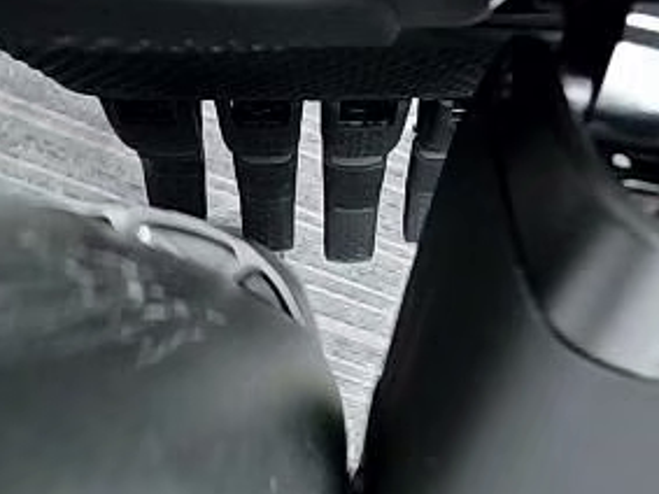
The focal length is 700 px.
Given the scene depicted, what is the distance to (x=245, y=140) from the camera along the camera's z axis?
139 mm

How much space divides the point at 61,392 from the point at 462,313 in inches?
1.56

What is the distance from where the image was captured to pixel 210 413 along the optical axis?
0.083 m

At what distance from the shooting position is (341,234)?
18.8 centimetres

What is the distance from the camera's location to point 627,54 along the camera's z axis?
6.0 cm

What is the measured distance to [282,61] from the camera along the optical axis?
0.292 ft

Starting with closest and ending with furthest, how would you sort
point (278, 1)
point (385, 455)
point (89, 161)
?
1. point (278, 1)
2. point (385, 455)
3. point (89, 161)

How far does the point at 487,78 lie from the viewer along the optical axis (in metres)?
0.073

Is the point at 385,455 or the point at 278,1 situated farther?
the point at 385,455

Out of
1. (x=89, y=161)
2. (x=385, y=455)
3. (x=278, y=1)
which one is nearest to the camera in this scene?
(x=278, y=1)

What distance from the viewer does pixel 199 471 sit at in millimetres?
76

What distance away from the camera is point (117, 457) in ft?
0.225

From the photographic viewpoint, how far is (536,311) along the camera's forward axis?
6.2 centimetres

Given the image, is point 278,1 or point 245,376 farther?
point 245,376

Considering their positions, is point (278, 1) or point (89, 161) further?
point (89, 161)

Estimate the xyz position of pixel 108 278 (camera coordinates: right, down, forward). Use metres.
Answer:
(-0.028, 0.004, 0.089)

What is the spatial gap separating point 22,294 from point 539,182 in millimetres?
54

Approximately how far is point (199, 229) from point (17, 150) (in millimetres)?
526

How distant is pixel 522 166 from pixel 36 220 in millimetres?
67

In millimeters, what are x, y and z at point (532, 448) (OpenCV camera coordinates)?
(19, 19, 68)

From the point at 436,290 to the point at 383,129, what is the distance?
0.056 meters

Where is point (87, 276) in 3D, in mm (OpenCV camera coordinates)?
(-30, 4, 87)
